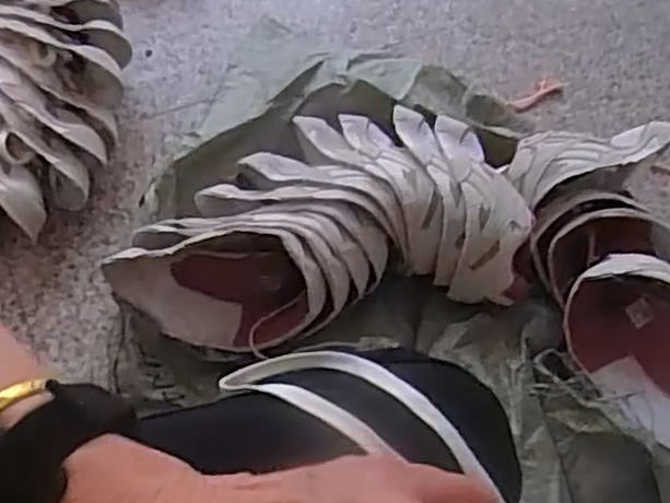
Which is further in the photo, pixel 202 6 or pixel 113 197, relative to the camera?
pixel 202 6

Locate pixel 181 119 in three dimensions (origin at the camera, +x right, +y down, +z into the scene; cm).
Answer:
(-17.4, -15.0, 87.8)

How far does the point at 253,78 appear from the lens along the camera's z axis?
32.98 inches

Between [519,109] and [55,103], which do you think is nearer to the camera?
[55,103]

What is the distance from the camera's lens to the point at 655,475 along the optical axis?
2.207 ft

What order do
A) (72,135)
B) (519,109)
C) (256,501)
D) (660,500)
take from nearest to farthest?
(256,501)
(660,500)
(72,135)
(519,109)

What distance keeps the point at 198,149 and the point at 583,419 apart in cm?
44.8

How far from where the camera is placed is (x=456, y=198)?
696mm

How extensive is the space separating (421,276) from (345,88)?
212 mm

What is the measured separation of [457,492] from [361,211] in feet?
1.453

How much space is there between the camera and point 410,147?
73.6 cm

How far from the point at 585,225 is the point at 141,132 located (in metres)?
0.488

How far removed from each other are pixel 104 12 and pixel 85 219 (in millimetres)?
217

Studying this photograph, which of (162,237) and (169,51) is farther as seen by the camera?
(169,51)

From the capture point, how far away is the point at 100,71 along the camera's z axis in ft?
2.594

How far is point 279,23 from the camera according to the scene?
94.2 cm

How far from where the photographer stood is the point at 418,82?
2.776 ft

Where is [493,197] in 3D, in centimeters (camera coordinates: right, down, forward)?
(14.9, -5.1, 71.1)

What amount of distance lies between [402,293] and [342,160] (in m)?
0.151

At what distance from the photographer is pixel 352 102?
0.798 m

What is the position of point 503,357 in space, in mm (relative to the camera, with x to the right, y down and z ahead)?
(159, 100, 718)

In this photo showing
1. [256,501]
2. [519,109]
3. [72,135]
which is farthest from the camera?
[519,109]

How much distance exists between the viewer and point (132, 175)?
2.757 feet
